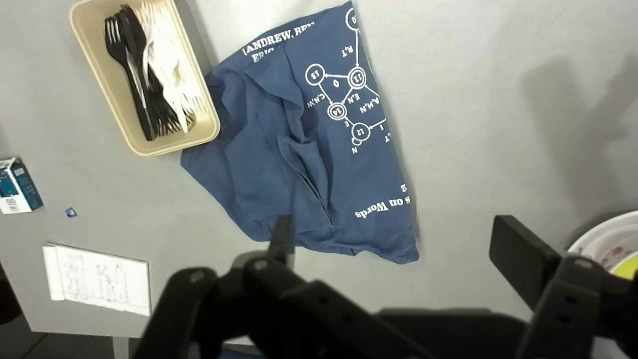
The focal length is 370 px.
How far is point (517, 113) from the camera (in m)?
0.51
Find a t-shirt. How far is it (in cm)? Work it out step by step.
Pixel: (309, 139)
Edges: (253, 39), (319, 252)
Size in the image = √((319 - 253)² + (252 - 39)²) = 223 px
Real size ≈ 35.6 cm
Distance from the camera = focal length · real size / size in the image = 370 · 35.6 / 223 = 59.1 cm
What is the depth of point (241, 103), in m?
0.54
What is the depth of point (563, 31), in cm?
46.0
